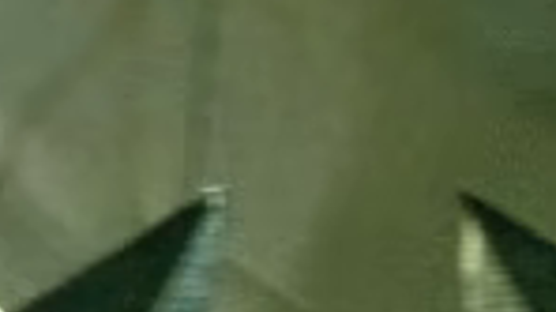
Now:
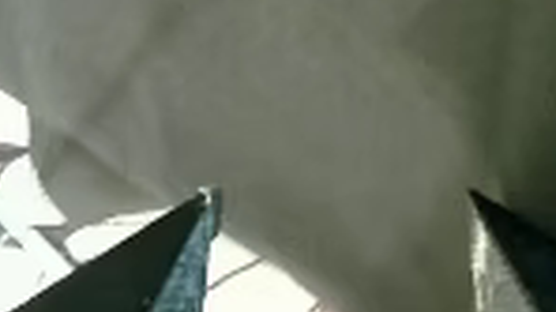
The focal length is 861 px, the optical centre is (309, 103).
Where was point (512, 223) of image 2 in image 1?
on the gripper
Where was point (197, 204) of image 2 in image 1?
on the gripper
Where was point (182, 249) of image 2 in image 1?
on the gripper
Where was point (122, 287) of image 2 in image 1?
on the gripper
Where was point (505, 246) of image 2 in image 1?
on the gripper
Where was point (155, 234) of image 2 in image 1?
on the gripper
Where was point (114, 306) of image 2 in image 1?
on the gripper
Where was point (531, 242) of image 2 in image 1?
on the gripper
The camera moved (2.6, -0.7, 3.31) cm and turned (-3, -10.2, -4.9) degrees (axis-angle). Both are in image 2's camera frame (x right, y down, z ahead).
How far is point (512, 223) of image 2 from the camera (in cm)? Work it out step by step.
In image 1: it moves with the camera, so can't triangulate
Depth ≈ 14.8 cm
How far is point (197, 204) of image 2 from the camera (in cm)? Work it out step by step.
In image 1: it moves with the camera, so can't triangulate
Depth ≈ 15.7 cm
